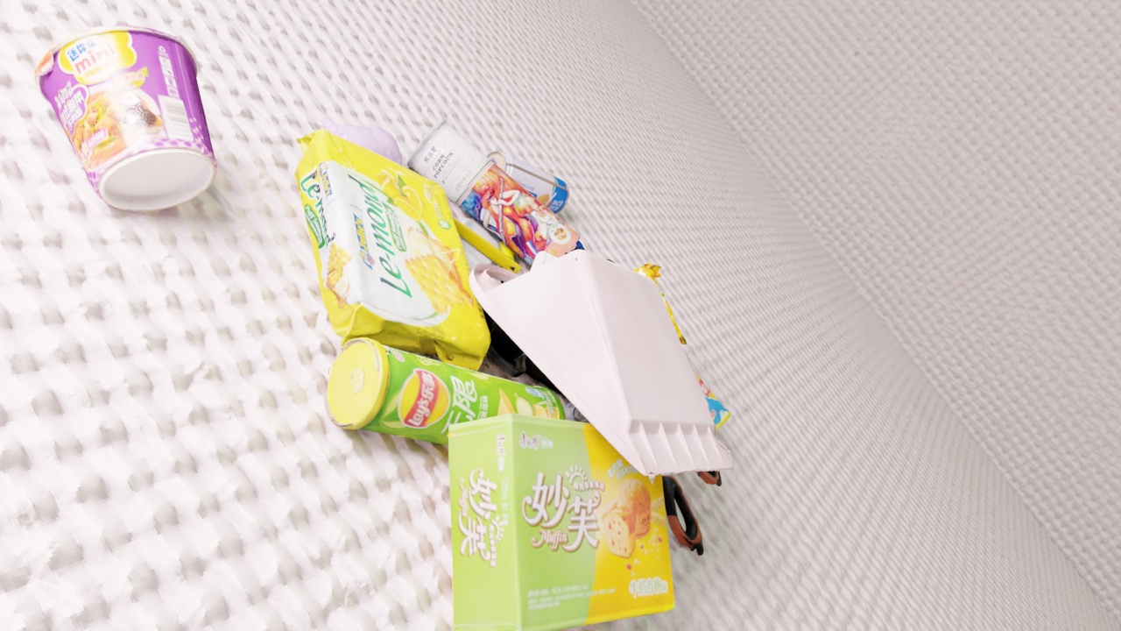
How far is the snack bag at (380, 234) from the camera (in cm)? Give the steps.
Edge pixels: (301, 138), (478, 368)
Physical span parallel to the image plane: about 27.1 cm
Span in the image = sqrt((478 - 301)^2 + (368 - 138)^2) = 290 px
Focal length: about 800 px
Depth = focal length * physical span / span in the image = 800 * 27.1 / 290 = 74.8 cm
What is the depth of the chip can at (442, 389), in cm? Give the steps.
Edge pixels: (339, 355), (566, 418)
Physical span parallel to the image plane: about 20.1 cm
Span in the image = sqrt((566 - 339)^2 + (418 - 355)^2) = 236 px
Depth = focal length * physical span / span in the image = 800 * 20.1 / 236 = 68.1 cm
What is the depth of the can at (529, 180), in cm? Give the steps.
Edge pixels: (492, 151), (564, 207)
Physical span parallel to the image plane: about 12.6 cm
Span in the image = sqrt((564 - 492)^2 + (207 - 151)^2) = 91 px
Depth = focal length * physical span / span in the image = 800 * 12.6 / 91 = 110.8 cm
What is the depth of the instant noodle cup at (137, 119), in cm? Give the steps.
Edge pixels: (127, 27), (127, 210)
Physical span parallel to the image plane: about 13.6 cm
Span in the image = 210 - 27 = 183 px
Depth = focal length * physical span / span in the image = 800 * 13.6 / 183 = 59.5 cm
